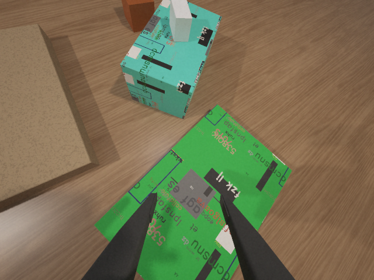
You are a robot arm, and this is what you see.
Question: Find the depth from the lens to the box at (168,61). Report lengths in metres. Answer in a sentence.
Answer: The distance between the lens and the box at (168,61) is 0.183m.

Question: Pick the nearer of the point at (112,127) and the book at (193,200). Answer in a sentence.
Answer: The nearer to the camera, of the point at (112,127) and the book at (193,200), is the book at (193,200).

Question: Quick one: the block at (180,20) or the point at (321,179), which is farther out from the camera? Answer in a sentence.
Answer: Measured from the camera, the farther of the point at (321,179) and the block at (180,20) is the point at (321,179).

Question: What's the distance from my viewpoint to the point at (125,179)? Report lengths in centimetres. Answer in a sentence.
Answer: The point at (125,179) sits 20.4cm from the camera.

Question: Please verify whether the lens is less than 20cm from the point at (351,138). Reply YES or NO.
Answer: NO

